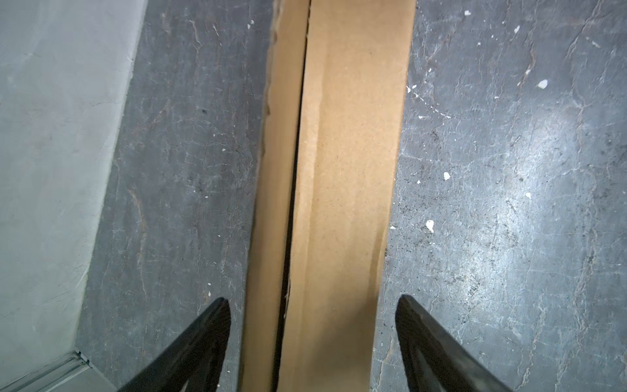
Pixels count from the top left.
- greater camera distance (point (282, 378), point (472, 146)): point (472, 146)
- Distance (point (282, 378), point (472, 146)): 25cm
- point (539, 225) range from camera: 21cm
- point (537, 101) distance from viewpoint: 21cm
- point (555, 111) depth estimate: 20cm
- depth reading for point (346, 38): 10cm
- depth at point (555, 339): 21cm
